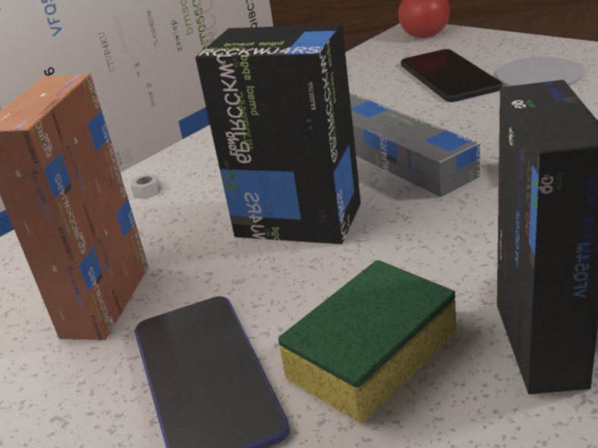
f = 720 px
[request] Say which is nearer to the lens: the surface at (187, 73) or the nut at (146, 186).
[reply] nut at (146, 186)
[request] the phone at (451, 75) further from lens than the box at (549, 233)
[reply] Yep.
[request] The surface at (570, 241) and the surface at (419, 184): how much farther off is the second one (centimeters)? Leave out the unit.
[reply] 28.2
